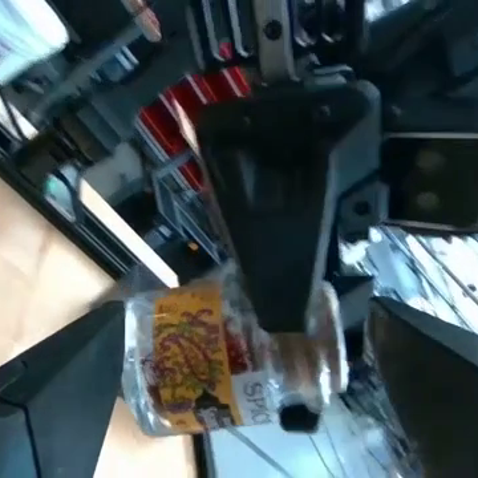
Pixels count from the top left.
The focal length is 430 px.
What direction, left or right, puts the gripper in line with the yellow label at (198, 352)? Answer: Left.
